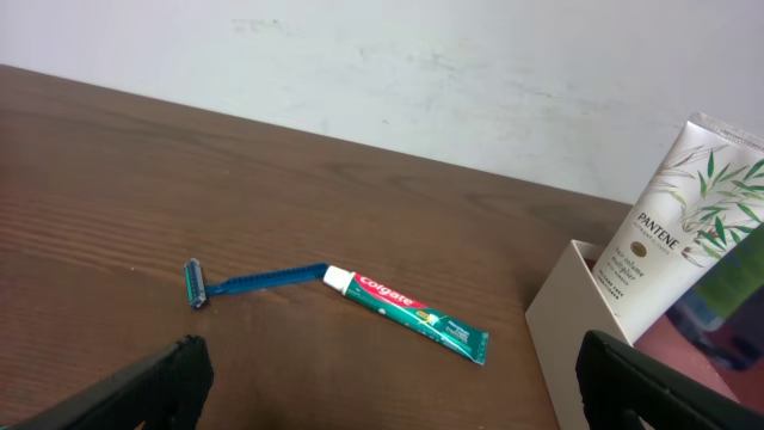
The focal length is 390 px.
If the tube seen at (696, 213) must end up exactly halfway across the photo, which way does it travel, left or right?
left
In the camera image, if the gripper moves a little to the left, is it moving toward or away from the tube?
away from
